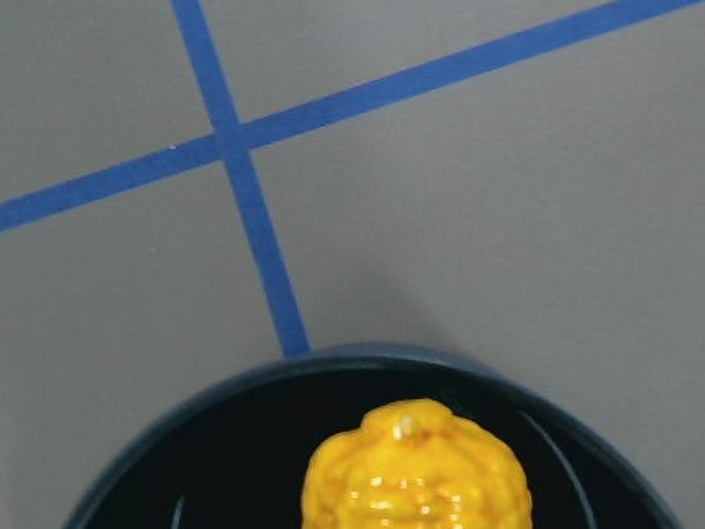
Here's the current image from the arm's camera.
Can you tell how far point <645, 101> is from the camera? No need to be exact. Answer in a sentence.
In camera coordinates, point <645, 101> has a depth of 26 centimetres.
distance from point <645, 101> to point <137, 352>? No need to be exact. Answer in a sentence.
The distance from point <645, 101> to point <137, 352> is 20 centimetres.
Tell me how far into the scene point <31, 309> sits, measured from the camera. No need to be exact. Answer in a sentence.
Point <31, 309> is at a depth of 27 centimetres.
